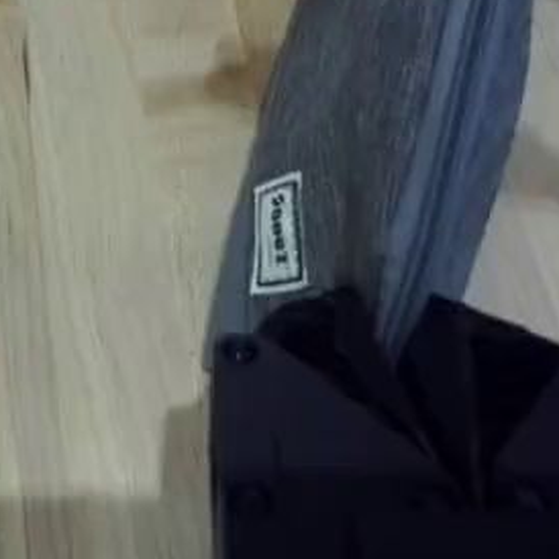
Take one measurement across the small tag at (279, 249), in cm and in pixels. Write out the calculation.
Physical size ≈ 3.5 cm
Edges: (279, 178), (279, 292)
Apparent size = 292 − 178 = 114 px
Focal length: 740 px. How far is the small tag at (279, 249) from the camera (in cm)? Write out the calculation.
Distance = focal length × physical size ÷ apparent size = 740 × 3.5 ÷ 114 = 22.7 cm
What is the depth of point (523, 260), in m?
0.281
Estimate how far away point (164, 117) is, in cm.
29.7
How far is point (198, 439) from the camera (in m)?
0.251
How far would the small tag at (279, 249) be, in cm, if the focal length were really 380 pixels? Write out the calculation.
Distance = focal length × physical size ÷ apparent size = 380 × 3.5 ÷ 114 = 11.7 cm
